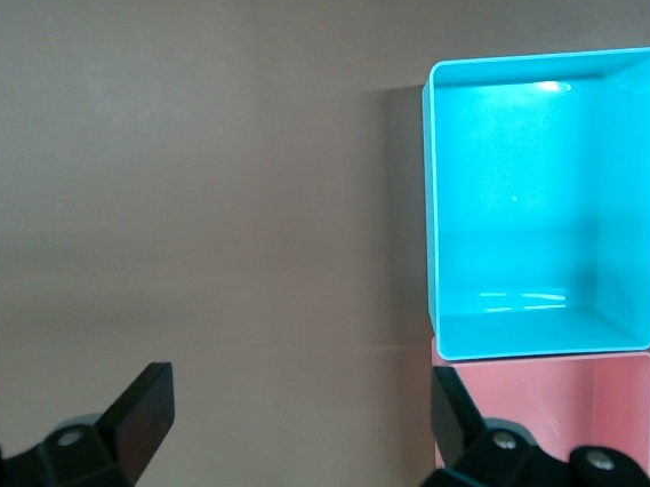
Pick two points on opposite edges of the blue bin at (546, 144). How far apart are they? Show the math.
Real span ≈ 31.7 cm
Opposite edges: (546, 55), (555, 354)
Span in the image = sqrt((555 - 546)^2 + (354 - 55)^2) = 299 px
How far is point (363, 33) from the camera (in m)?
0.522
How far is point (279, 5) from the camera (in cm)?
51.8
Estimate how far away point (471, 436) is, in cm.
11.2
